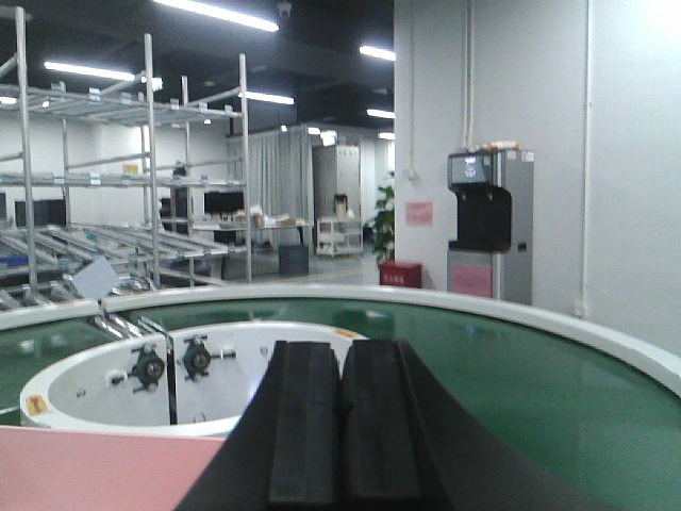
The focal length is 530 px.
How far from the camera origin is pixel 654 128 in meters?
2.816

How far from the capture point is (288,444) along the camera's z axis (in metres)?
0.079

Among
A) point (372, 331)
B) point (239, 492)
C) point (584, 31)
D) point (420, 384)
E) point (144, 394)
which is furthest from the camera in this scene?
point (584, 31)

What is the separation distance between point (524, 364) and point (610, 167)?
2.345m

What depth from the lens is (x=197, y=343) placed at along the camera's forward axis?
1190 mm

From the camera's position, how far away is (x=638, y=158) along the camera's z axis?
9.433 feet

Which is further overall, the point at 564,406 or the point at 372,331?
the point at 372,331

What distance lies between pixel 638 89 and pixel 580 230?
0.819 m

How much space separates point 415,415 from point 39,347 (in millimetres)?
1342

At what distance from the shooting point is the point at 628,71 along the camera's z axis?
2891mm

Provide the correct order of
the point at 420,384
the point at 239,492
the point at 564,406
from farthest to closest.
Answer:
the point at 564,406
the point at 420,384
the point at 239,492

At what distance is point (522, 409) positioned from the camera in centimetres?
84.1

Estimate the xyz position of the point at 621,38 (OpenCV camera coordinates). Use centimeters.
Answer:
(155.4, -108.9, 290.3)

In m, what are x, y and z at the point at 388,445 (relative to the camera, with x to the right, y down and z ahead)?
(0.008, 0.033, 0.084)

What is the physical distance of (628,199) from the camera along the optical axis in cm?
292.4

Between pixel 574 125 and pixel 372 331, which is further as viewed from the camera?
pixel 574 125

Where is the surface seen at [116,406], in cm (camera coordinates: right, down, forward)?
(-44.3, 33.8, 106.0)

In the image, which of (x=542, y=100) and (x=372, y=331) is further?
(x=542, y=100)

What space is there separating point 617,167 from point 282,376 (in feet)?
10.755

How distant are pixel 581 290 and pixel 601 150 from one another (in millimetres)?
812

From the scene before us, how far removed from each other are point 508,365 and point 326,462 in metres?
1.039

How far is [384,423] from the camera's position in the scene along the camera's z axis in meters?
0.089

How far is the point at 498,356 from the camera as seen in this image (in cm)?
109.6
